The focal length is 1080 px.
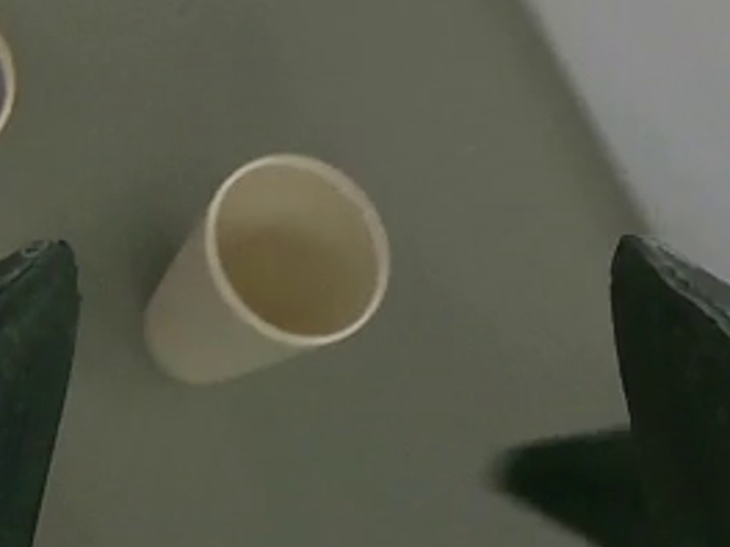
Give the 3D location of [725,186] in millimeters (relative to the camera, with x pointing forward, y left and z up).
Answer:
(796, -264, 65)

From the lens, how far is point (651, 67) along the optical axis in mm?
811

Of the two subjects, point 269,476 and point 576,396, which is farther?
point 576,396

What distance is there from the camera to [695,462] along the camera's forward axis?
11.7 centimetres

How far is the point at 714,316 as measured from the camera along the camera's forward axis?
113 millimetres

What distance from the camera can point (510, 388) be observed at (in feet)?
2.210

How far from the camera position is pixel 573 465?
294mm

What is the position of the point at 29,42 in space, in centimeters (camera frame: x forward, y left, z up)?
(59.1, 18.9, 12.9)

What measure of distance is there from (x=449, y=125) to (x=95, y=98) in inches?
9.58

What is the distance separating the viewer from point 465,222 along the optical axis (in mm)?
702

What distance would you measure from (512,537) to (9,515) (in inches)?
21.37

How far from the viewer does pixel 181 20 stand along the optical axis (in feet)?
2.122

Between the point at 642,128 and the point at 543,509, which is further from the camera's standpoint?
the point at 642,128

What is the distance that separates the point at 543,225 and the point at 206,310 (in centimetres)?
32.0

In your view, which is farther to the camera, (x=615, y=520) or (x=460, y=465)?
(x=460, y=465)

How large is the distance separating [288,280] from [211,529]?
12.8 cm

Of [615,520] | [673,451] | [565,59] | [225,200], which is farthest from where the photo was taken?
[565,59]

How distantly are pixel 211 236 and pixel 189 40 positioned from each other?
22.6cm

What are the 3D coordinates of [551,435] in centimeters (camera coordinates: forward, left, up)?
(67.7, -11.3, -9.6)

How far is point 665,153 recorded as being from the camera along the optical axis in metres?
0.825

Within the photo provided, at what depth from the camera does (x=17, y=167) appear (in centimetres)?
56.5

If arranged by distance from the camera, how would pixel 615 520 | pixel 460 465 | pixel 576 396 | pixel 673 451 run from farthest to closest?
pixel 576 396, pixel 460 465, pixel 615 520, pixel 673 451

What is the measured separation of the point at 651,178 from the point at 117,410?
0.455 m
